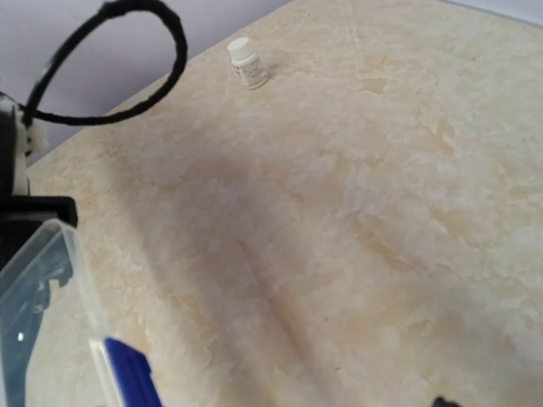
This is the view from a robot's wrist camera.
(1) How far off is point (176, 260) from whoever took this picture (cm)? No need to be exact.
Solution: 38
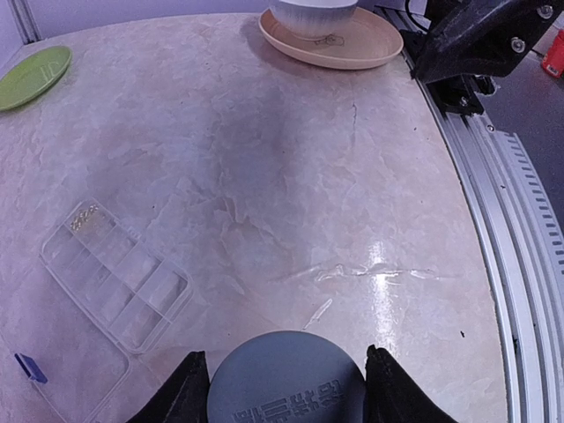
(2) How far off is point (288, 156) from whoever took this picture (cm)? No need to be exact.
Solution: 27
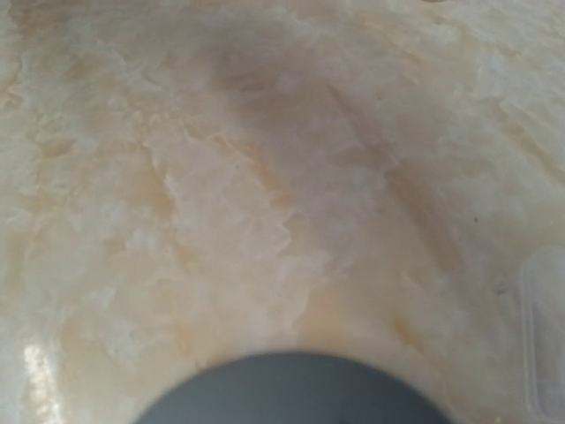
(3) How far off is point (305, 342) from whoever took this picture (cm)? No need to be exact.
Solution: 17
